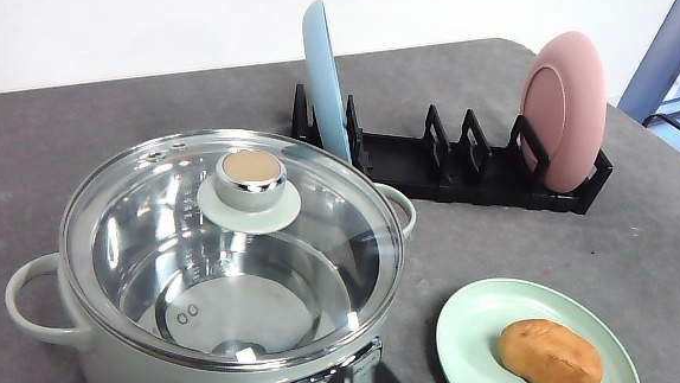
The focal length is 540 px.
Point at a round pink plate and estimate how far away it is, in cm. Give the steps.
Position in the image: (564, 108)
Edges: (563, 33), (563, 192)
Apparent size = 192 - 33 = 159 px
Physical size ~ 19.7 cm
Depth = focal length * physical size / apparent size = 540 * 19.7 / 159 = 66.9 cm
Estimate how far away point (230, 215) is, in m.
0.360
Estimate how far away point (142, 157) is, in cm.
43.0
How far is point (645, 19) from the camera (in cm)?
148.8
